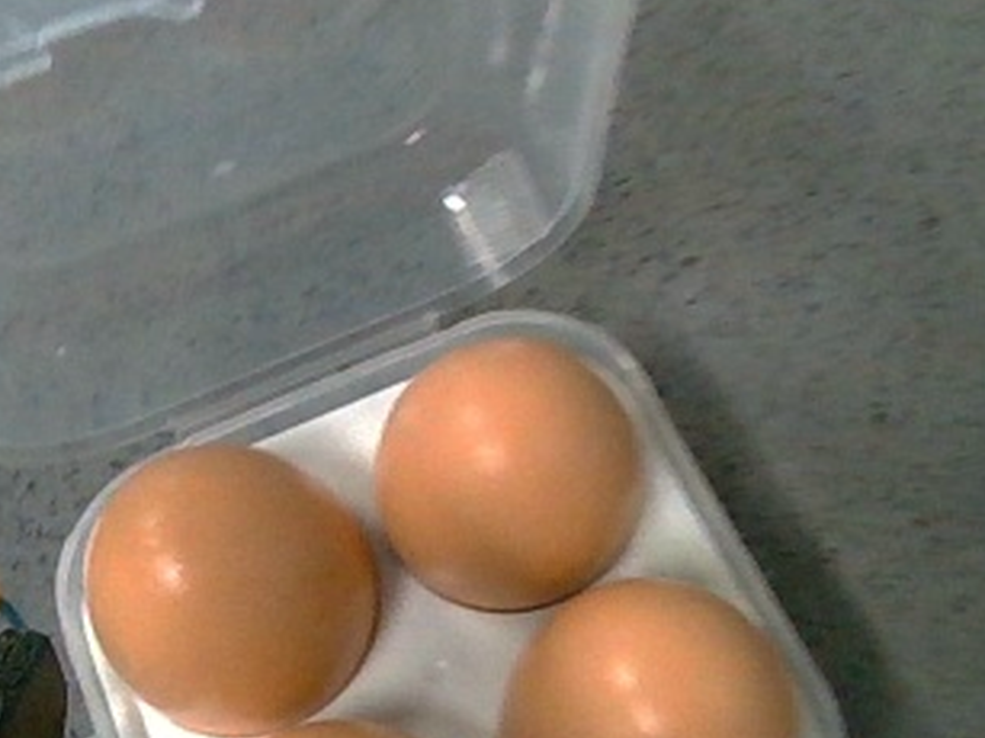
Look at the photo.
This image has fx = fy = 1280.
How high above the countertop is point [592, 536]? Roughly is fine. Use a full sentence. Point [592, 536] is 5 centimetres above the countertop.
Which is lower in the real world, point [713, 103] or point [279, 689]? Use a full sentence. Of point [713, 103] and point [279, 689], point [713, 103] is lower.
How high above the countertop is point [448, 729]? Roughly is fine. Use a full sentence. Point [448, 729] is 3 centimetres above the countertop.
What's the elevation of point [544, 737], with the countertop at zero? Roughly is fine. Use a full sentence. Measured up from the countertop, point [544, 737] is at 5 centimetres.
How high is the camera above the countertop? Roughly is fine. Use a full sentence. The camera is 22 centimetres above the countertop.
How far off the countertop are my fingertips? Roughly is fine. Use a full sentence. The fingertips are 12 centimetres off the countertop.
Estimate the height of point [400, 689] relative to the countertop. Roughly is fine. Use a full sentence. Point [400, 689] is 3 centimetres above the countertop.
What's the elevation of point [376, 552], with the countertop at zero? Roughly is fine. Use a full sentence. Relative to the countertop, the height of point [376, 552] is 3 centimetres.
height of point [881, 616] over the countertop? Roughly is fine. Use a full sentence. Measured up from the countertop, point [881, 616] is at 0 centimetres.
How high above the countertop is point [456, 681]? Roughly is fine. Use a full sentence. Point [456, 681] is 3 centimetres above the countertop.
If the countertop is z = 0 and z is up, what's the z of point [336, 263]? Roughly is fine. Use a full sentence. Measured up from the countertop, point [336, 263] is at 4 centimetres.
